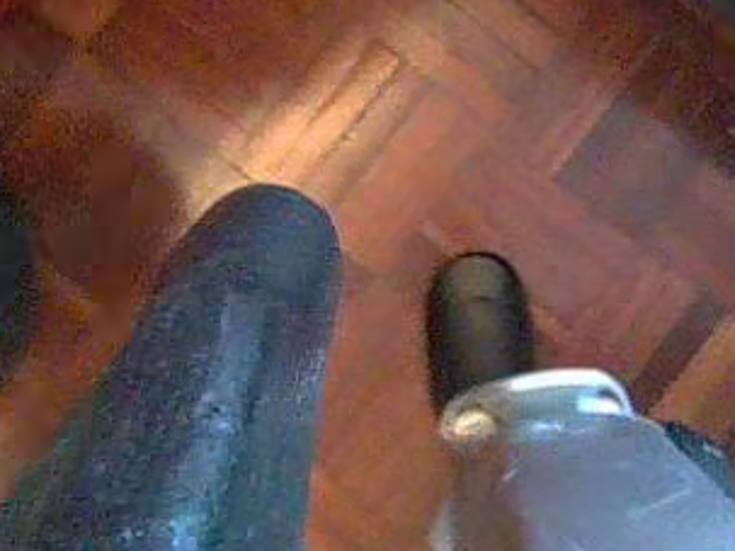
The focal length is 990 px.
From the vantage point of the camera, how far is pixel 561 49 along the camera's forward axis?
0.629m

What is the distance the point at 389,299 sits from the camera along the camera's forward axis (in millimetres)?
649

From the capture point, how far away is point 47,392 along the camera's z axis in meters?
0.666

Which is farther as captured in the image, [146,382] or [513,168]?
[513,168]

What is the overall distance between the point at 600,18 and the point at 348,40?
167mm

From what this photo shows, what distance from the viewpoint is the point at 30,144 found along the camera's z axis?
0.656 m

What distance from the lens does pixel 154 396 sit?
67mm

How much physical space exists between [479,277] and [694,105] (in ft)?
0.602

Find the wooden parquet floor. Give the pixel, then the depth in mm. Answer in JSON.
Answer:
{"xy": [435, 141], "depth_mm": 639}

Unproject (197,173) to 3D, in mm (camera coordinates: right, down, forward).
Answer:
(-110, -67, 652)

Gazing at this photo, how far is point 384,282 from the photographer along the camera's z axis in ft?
2.128

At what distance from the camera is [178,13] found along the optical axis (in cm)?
64.5

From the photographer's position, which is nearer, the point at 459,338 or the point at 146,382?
the point at 146,382

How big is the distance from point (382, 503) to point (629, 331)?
7.77 inches

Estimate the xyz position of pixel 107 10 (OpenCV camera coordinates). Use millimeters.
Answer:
(-169, -173, 647)

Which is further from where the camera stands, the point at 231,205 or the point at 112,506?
the point at 231,205

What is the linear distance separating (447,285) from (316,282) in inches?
21.74

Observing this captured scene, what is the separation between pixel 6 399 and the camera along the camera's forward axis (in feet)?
2.196
